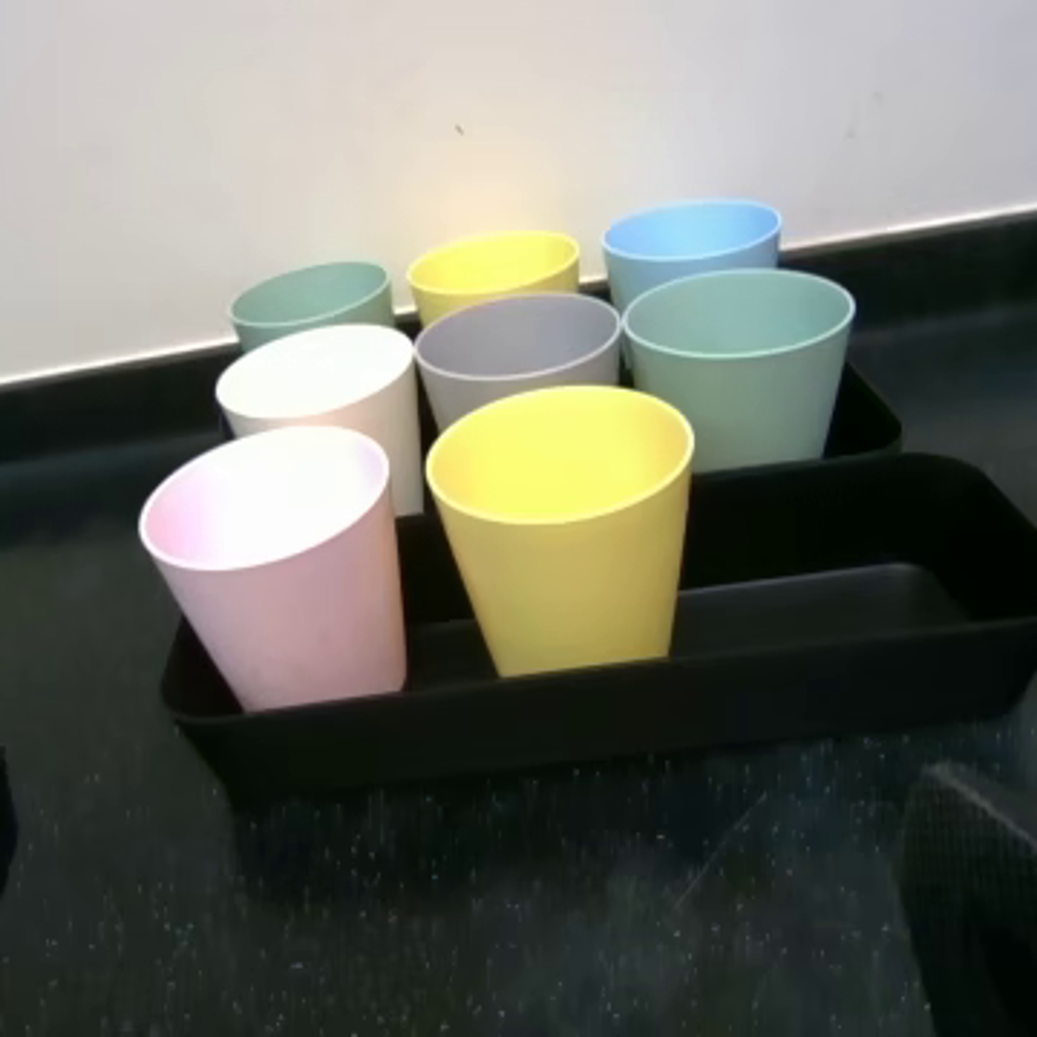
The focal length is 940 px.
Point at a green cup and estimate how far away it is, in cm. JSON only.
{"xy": [744, 378], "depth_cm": 31.7}
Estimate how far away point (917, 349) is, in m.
0.458
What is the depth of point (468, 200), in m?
0.490
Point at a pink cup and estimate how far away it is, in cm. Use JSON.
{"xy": [269, 517], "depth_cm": 31.4}
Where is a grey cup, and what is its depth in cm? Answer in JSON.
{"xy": [519, 344], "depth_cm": 39.6}
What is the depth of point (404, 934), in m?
0.251
